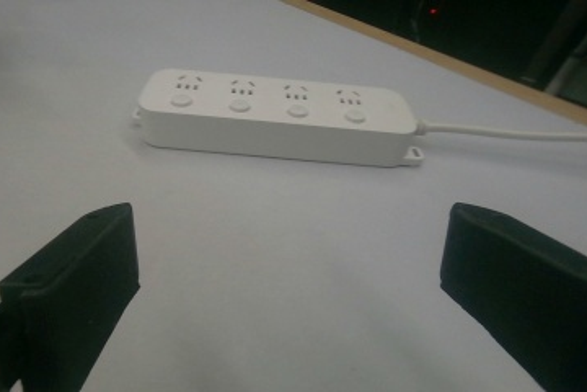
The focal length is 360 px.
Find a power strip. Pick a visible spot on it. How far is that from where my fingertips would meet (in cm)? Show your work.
Where the fingertips would meet: pixel (277, 216), depth ~ 11.2 cm
Power strip: pixel (212, 111), depth ~ 24.8 cm
Ahead = object depth - fingertip depth = 24.8 - 11.2 = 13.6 cm
Right of the fingertips ~ -3.4 cm
Down from the fingertips ~ -6.5 cm
Straight-line distance = sqrt(ahead**2 + right**2 + down**2) = sqrt(13.6**2 + (-3.4)**2 + (-6.5)**2) = 15.5 cm
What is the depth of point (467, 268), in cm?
8.5
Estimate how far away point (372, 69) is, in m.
0.40
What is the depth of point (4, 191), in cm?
22.1
